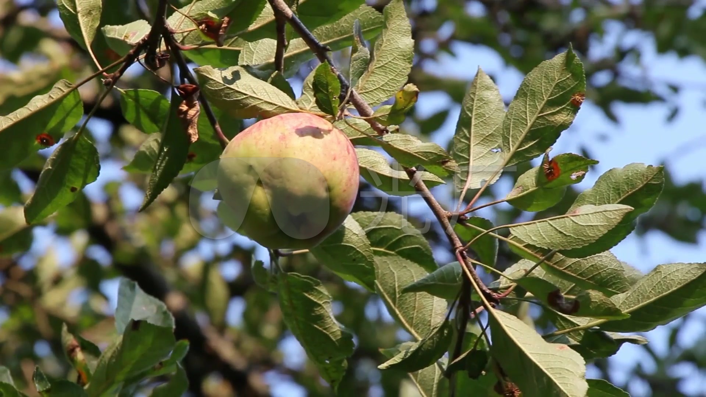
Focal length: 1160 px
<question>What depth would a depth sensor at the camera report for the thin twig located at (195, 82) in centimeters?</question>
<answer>The thin twig located at (195, 82) has a depth from the camera of 60.0 centimetres.</answer>
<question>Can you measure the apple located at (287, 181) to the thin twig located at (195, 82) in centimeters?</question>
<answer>Measured point to point, the apple located at (287, 181) and the thin twig located at (195, 82) are 10.5 centimetres apart.</answer>
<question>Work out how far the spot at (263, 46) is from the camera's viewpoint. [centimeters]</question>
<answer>Relative to the camera, the spot at (263, 46) sits at a depth of 62.3 centimetres.</answer>
